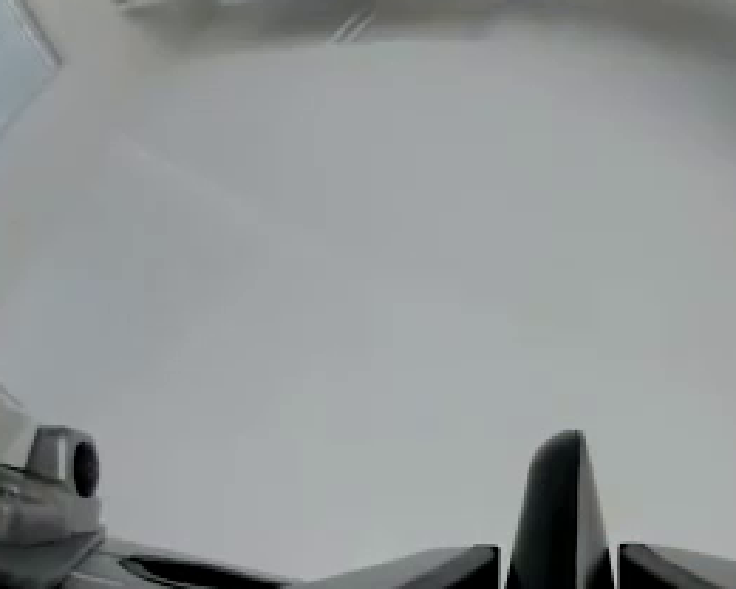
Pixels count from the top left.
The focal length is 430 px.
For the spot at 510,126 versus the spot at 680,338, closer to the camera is the spot at 680,338.
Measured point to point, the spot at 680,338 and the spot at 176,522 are 110 cm apart.
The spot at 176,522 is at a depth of 86 cm.
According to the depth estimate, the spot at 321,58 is 165 cm from the camera.
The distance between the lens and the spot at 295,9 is 202 cm.
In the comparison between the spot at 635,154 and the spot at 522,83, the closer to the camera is the spot at 635,154.
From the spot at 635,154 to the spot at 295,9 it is 180 cm.
